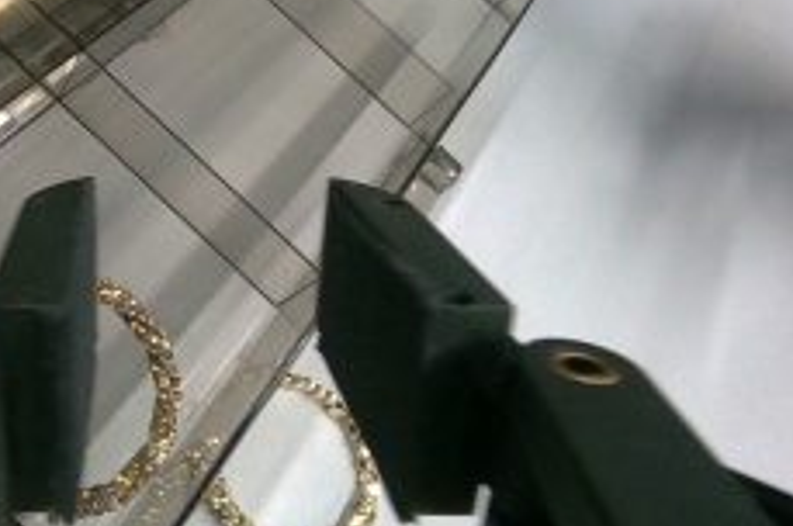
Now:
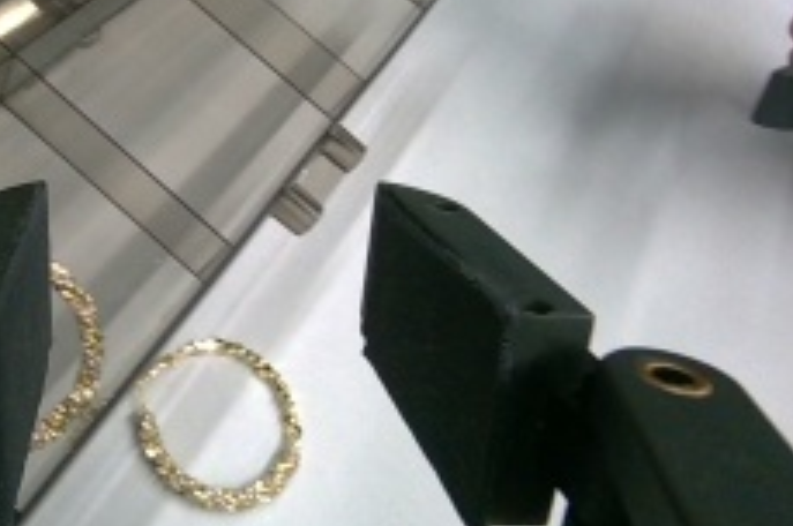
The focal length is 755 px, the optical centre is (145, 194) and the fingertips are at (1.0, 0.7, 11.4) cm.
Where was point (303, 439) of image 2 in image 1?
[378, 486]
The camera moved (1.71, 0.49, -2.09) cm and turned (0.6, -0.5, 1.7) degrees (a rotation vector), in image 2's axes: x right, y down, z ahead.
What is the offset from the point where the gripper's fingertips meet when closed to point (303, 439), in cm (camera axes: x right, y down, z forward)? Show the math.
Same point in image 1: (378, 486)
Lens distortion: small
Without the rotation = (378, 486) rotated by (-0.6, 0.5, -1.7) degrees = (395, 489)
Shift in x = 395 − 303 = 92 px
Pixels from centre = 395 − 145 = 250 px
Depth = (focal length × move right − pixels from centre × move ahead) / shift = (755 × 1.71 − 250 × (-2.09)) / 92 = (1291.05 − (-522.5)) / 92 = 1813.55 / 92 = 19.7 cm
Right of the camera = (x − centre x) × depth / focal length = (303 − 145) × 19.7 / 755 = 4.1 cm
Down from the camera = (y − centre y) × depth / focal length = (439 − 194) × 19.7 / 755 = 6.4 cm
From the fingertips = (right, down, depth) − fingertips = (4.1, 6.4, 19.7) − (1.0, 0.7, 11.4) = (3.1, 5.7, 8.3) cm
Between the fingers? no
